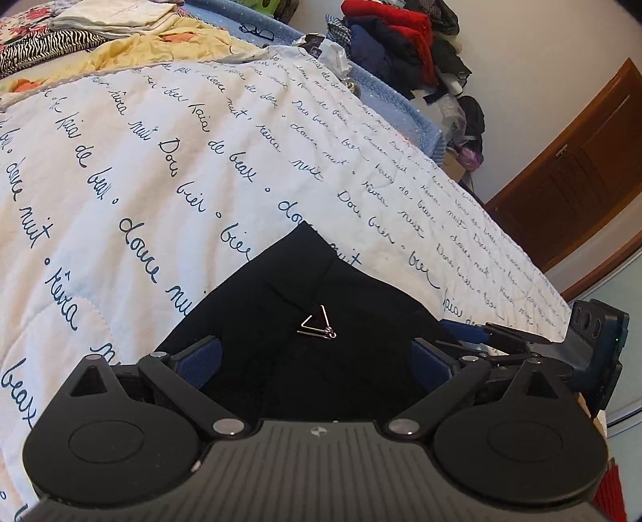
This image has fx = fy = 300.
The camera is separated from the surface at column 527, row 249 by 211.3 centimeters.
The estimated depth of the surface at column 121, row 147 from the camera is 20.3 centimeters.
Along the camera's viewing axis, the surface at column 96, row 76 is 22.7 centimeters out.
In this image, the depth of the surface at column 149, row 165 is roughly 20.2 centimeters.
